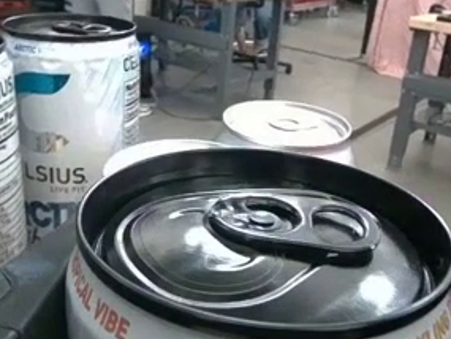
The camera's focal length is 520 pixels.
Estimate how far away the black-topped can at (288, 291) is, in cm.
6.8
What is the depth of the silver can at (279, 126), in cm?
21.3
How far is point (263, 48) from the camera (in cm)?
376.7
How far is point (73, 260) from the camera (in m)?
0.07
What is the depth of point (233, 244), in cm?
7.2
